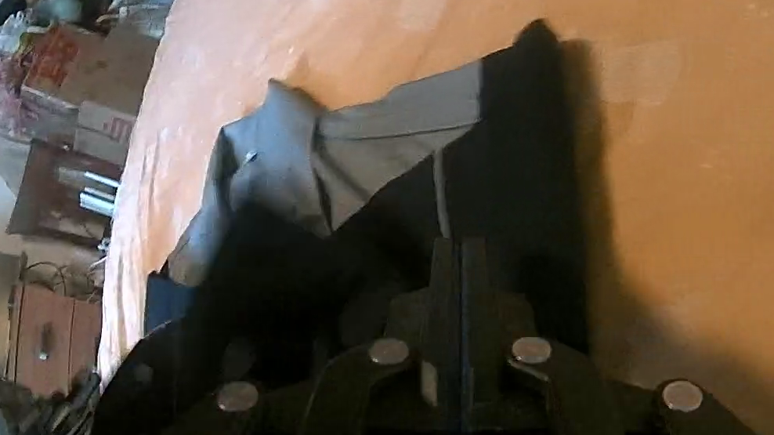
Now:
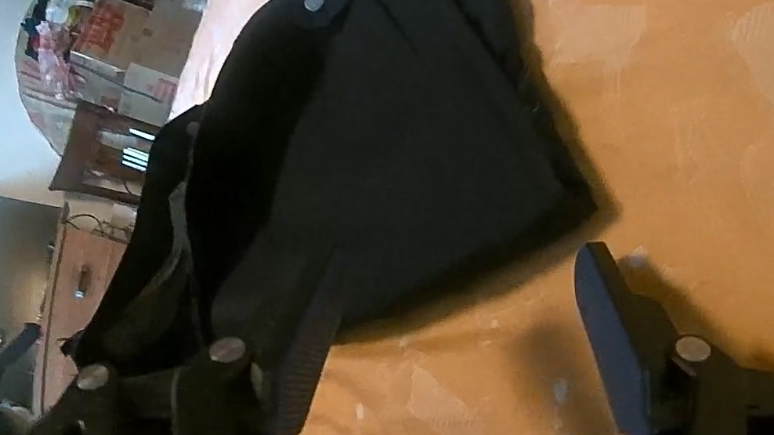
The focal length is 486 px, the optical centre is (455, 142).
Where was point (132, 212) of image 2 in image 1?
[93, 259]
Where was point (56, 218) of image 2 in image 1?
[14, 269]
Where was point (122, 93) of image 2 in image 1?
[76, 131]
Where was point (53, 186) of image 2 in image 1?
[10, 230]
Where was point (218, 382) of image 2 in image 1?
on the gripper
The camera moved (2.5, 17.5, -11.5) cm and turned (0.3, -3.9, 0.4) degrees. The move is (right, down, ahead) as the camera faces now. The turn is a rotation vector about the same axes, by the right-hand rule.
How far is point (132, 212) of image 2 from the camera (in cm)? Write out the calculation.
In image 1: (93, 259)
Lens distortion: too large to triangulate
Estimated depth ≈ 164.4 cm
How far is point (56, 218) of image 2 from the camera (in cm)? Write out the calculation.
In image 1: (14, 269)
Lens distortion: too large to triangulate
Estimated depth ≈ 132.8 cm
